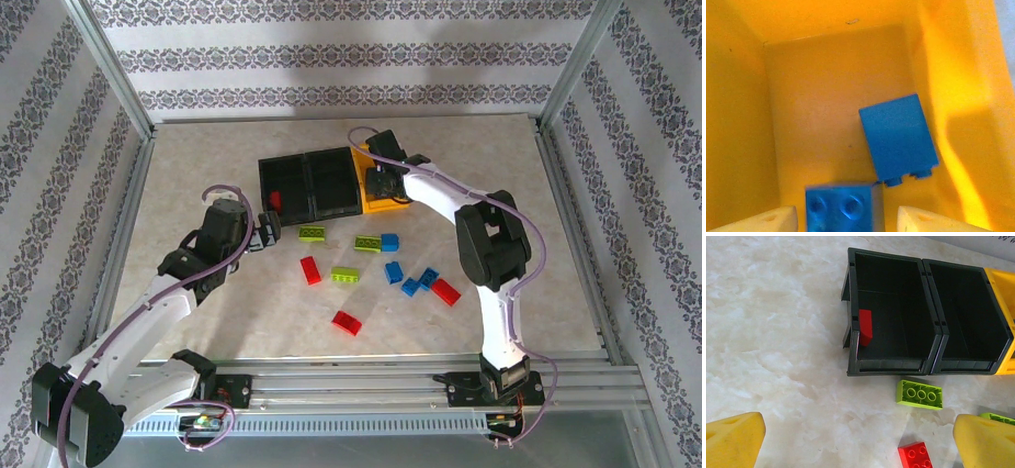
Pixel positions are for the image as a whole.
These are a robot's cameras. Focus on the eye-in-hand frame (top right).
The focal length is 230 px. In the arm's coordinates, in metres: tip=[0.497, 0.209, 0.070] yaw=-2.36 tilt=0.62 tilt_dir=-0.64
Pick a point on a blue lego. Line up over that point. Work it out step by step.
Blue lego: pixel (843, 222)
Spot straight below the gripper: (849, 213)
Gap right in the picture ≈ -0.003 m
Gap up in the picture ≈ -0.004 m
Picture right, in the arm's axes = (cos(yaw), sin(yaw)) = (cos(-2.36), sin(-2.36)) = (-0.710, -0.704)
Picture up, in the arm's axes = (-sin(yaw), cos(yaw)) = (0.704, -0.710)
Move = gap right · picture right + gap up · picture up = -0.003 · (-0.710, -0.704) + (-0.004) · (0.704, -0.710) = (-0.001, 0.005) m
Goal = tip + move = (0.497, 0.209) + (-0.001, 0.005) = (0.496, 0.214) m
Length of the move = √((-0.001)² + 0.005²) = 0.005 m
Lined up already (within 0.02 m)? 0.005 < 0.02, so yes
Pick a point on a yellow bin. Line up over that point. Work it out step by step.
Yellow bin: pixel (716, 115)
Spot straight below the gripper: (849, 213)
Gap right in the picture ≈ -0.053 m
Gap up in the picture ≈ 0.042 m
Picture right, in the arm's axes = (cos(yaw), sin(yaw)) = (cos(-2.36), sin(-2.36)) = (-0.710, -0.704)
Picture up, in the arm's axes = (-sin(yaw), cos(yaw)) = (0.704, -0.710)
Move = gap right · picture right + gap up · picture up = -0.053 · (-0.710, -0.704) + 0.042 · (0.704, -0.710) = (0.067, 0.007) m
Goal = tip + move = (0.497, 0.209) + (0.067, 0.007) = (0.564, 0.216) m
Length of the move = √(0.067² + 0.007²) = 0.067 m
Lined up already (within 0.02 m)? 0.067 ≥ 0.02, so no
